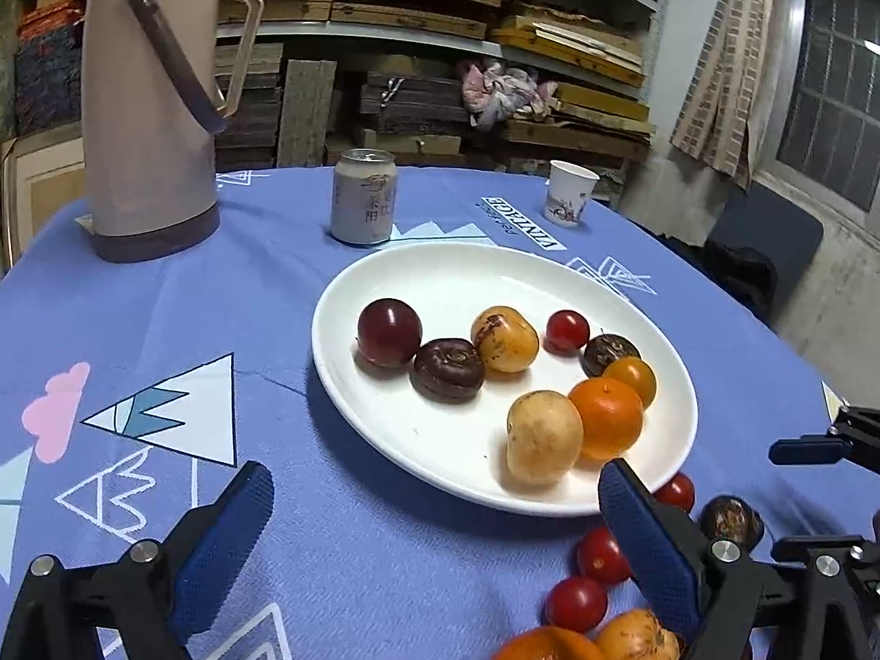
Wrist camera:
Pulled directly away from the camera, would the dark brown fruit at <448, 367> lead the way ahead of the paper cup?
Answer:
No
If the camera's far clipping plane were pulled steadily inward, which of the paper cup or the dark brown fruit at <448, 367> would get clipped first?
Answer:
The paper cup
